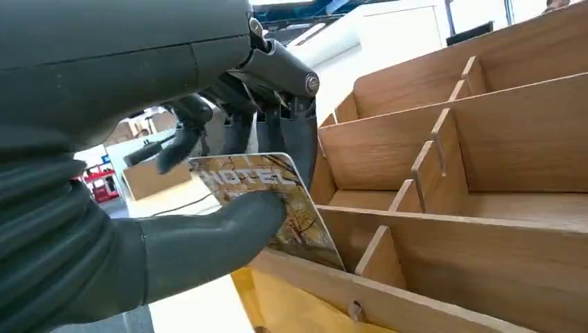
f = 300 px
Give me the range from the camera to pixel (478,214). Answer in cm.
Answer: 16.6 cm
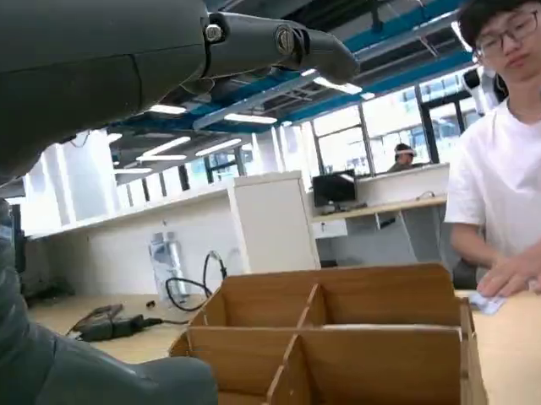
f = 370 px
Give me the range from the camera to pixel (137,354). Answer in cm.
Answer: 53.7 cm
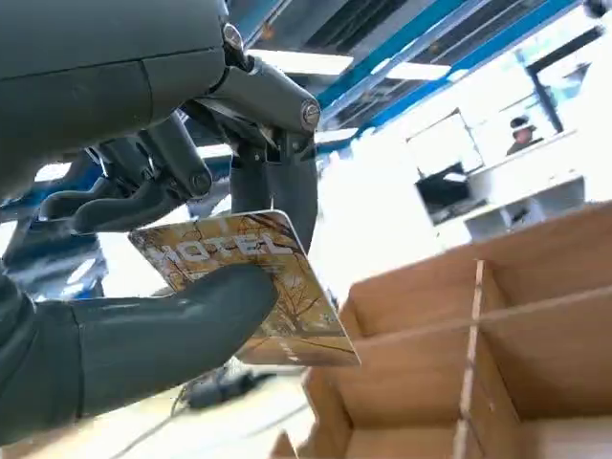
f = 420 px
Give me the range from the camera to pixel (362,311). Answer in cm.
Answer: 28.5 cm
